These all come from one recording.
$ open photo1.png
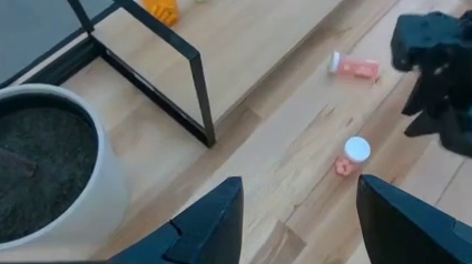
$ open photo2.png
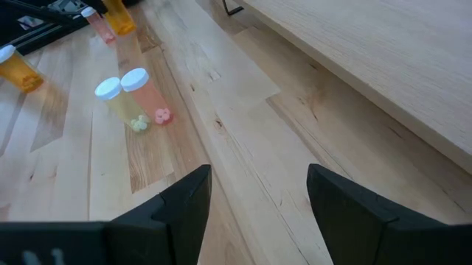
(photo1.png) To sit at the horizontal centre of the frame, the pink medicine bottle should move left.
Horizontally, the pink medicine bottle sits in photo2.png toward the left.
